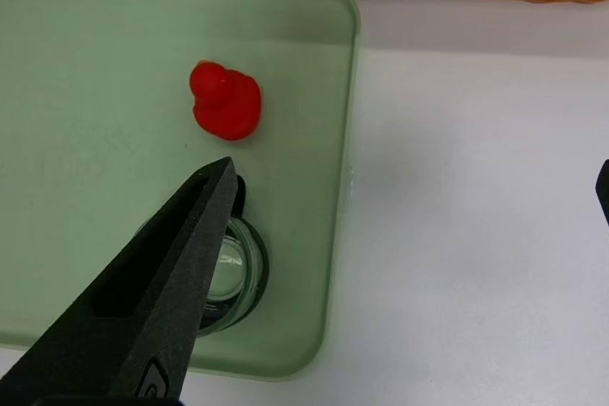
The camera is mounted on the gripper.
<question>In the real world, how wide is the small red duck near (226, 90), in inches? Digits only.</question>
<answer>1.8</answer>
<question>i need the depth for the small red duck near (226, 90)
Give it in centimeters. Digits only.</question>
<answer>29.6</answer>
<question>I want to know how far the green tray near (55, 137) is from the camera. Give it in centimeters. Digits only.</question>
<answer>33.7</answer>
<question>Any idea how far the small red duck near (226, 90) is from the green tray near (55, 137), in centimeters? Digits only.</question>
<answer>14.5</answer>
